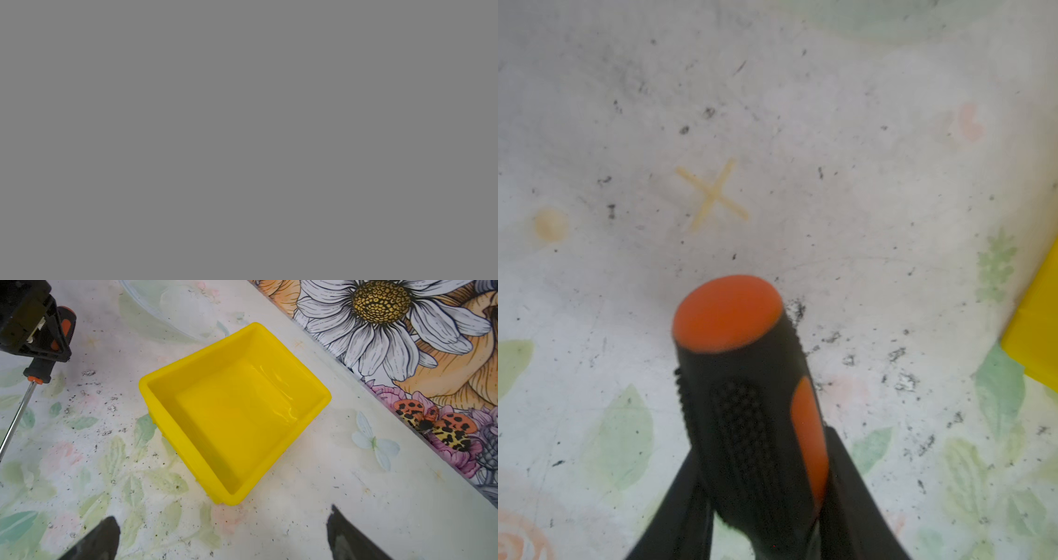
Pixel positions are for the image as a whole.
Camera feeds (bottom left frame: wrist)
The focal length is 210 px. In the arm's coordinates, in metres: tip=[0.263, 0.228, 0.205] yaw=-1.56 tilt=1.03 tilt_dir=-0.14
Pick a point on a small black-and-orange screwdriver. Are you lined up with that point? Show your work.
Small black-and-orange screwdriver: pixel (38, 369)
Going straight down, the gripper lands at: (181, 537)
Gap right in the picture ~ -0.186 m
Gap up in the picture ~ 0.156 m
Picture right, in the arm's axes = (cos(yaw), sin(yaw)) = (cos(-1.56), sin(-1.56)) = (0.011, -1.000)
Picture up, in the arm's axes = (-sin(yaw), cos(yaw)) = (1.000, 0.011)
Move = gap right * picture right + gap up * picture up = -0.186 * (0.011, -1.000) + 0.156 * (1.000, 0.011) = (0.154, 0.188) m
New position = tip + move = (0.263, 0.228) + (0.154, 0.188) = (0.417, 0.416) m
Distance to move = sqrt(0.154**2 + 0.188**2) = 0.243 m
Lined up (within 0.02 m)? 0.243 >= 0.02, so no
